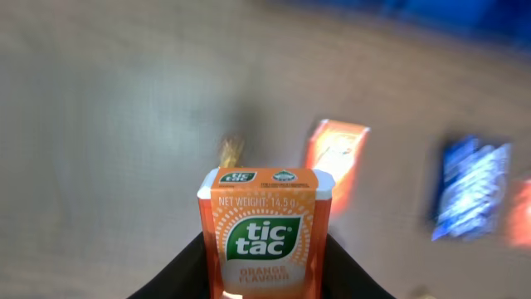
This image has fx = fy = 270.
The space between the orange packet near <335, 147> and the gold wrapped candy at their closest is 4.6 centimetres.
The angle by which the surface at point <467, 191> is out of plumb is 88 degrees.
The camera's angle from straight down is 9 degrees.
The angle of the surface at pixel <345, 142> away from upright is 90 degrees.
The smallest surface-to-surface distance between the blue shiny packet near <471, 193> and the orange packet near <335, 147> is 6.5 centimetres.
